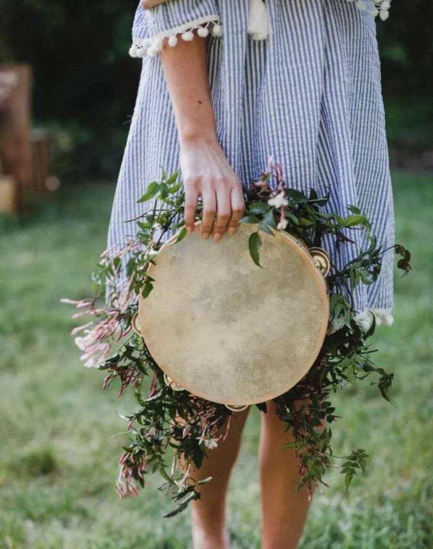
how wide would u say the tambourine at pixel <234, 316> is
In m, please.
Roughly 0.25 m
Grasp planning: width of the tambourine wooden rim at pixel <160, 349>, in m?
Roughly 0.25 m
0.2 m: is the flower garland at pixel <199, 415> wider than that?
Yes
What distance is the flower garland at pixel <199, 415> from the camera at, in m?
Roughly 1.60 m
